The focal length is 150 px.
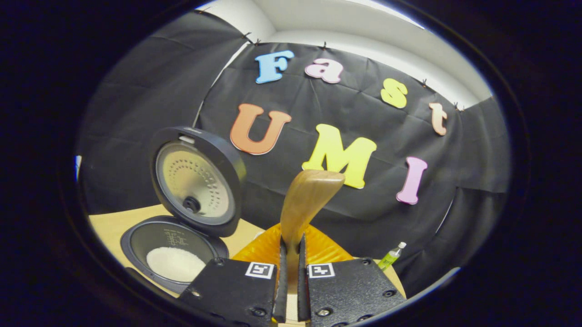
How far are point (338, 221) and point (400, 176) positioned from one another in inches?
17.80

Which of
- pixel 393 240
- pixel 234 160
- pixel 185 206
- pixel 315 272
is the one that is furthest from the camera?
pixel 393 240

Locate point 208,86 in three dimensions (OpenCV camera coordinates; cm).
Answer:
(-51.7, -56.7, 68.5)

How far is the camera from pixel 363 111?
69.7cm

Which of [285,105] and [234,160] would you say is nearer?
[234,160]

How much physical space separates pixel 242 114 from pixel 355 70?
0.78 metres

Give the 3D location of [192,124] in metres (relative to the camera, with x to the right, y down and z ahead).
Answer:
(-0.603, -0.291, 0.711)

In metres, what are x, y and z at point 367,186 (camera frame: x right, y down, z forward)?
(0.407, 0.122, 0.702)

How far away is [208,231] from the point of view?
0.25 metres

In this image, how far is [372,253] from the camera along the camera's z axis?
2.149ft

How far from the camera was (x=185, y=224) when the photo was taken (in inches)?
9.96

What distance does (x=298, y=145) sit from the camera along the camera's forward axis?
756 millimetres

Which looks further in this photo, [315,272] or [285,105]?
[285,105]

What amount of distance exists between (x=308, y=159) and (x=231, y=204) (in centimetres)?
58.0

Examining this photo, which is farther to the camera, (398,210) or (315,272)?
(398,210)

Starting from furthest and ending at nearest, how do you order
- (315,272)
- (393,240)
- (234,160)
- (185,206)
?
(393,240) > (185,206) > (234,160) > (315,272)

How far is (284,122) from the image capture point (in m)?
0.76

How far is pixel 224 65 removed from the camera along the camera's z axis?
68.0cm

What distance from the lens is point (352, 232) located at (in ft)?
2.30

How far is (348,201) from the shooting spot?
710mm

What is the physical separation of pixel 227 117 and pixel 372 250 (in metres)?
1.26

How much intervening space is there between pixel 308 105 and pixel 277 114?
18.0 cm

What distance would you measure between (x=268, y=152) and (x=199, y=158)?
0.58 meters
